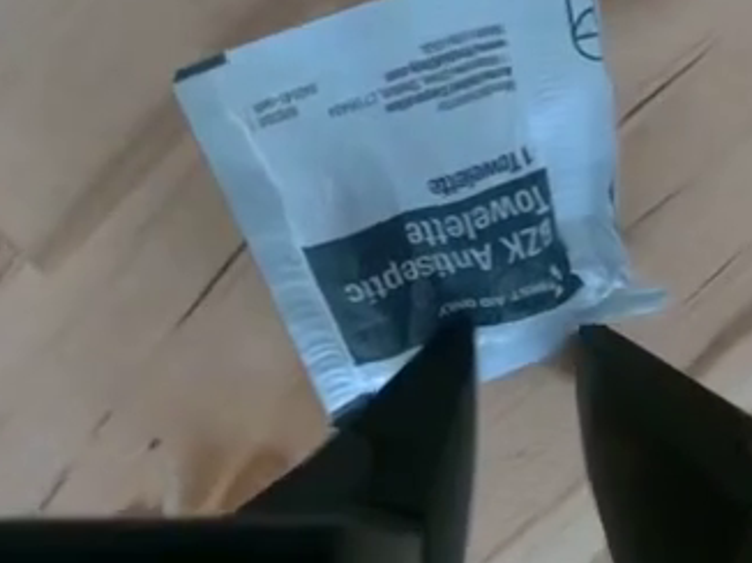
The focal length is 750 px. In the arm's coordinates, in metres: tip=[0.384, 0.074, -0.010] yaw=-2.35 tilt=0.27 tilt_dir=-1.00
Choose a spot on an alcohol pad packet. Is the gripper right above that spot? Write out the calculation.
Alcohol pad packet: pixel (400, 123)
Where the gripper would land: (532, 349)
Gap right in the picture ~ -0.019 m
Gap up in the picture ~ 0.032 m
Picture right, in the arm's axes = (cos(yaw), sin(yaw)) = (cos(-2.35), sin(-2.35)) = (-0.703, -0.711)
Picture up, in the arm's axes = (-sin(yaw), cos(yaw)) = (0.711, -0.703)
Move = gap right * picture right + gap up * picture up = -0.019 * (-0.703, -0.711) + 0.032 * (0.711, -0.703) = (0.036, -0.009) m
Target = tip + move = (0.384, 0.074) + (0.036, -0.009) = (0.420, 0.065) m
Length of the move = sqrt(0.036**2 + (-0.009)**2) = 0.037 m
Lined up (within 0.02 m)? 0.037 >= 0.02, so no
